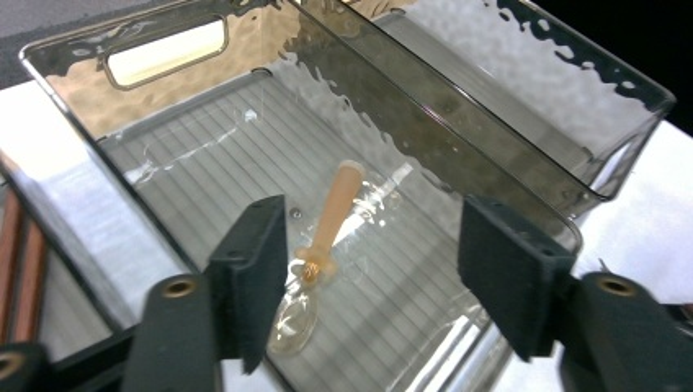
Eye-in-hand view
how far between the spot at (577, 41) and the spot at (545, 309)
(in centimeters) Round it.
Roughly 31 cm in a straight line.

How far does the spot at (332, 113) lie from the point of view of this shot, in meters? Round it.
Around 0.28 m.

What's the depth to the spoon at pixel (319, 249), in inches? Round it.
About 8 in from the camera.

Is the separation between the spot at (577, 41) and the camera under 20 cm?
no

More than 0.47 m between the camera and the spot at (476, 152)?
no

